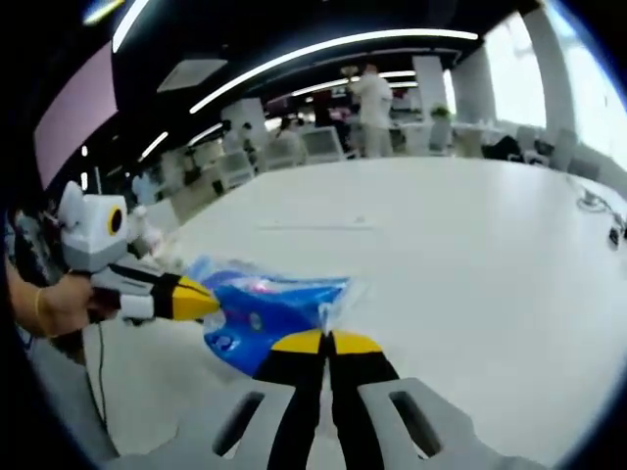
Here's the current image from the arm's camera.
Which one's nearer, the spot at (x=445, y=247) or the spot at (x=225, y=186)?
spot at (x=445, y=247)
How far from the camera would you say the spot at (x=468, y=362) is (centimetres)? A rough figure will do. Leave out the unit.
14
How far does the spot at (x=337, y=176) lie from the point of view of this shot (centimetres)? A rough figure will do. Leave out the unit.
71
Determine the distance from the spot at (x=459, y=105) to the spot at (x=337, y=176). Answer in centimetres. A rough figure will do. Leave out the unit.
495
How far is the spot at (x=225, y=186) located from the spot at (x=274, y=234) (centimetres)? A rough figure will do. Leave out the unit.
303
